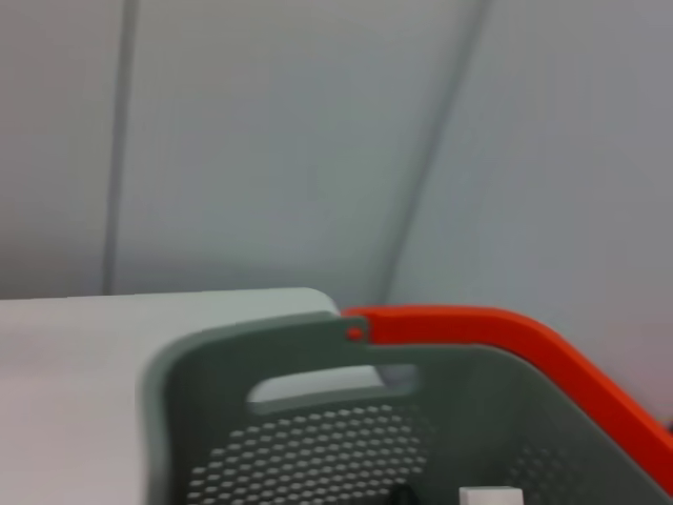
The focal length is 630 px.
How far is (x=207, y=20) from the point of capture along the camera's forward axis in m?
0.560

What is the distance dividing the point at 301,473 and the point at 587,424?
17.7 centimetres

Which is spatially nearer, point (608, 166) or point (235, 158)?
point (608, 166)

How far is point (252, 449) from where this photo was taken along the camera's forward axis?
37.6 cm

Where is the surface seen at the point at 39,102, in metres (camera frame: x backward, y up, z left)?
(-0.558, 0.133, 0.263)

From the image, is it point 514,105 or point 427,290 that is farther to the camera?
point 427,290

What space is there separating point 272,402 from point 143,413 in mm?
119

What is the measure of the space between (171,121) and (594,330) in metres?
0.412

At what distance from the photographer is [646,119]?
0.454 metres

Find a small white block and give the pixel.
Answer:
(489,495)

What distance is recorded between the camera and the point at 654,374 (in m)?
0.436

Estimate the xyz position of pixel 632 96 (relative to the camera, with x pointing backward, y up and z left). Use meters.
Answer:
(-0.465, 0.115, -0.209)

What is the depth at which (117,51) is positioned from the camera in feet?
1.809

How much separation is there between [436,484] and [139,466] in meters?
0.215

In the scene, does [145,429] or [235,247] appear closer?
[145,429]

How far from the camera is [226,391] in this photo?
0.341 metres

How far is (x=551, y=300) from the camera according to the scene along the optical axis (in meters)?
0.536

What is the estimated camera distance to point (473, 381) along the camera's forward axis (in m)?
0.421
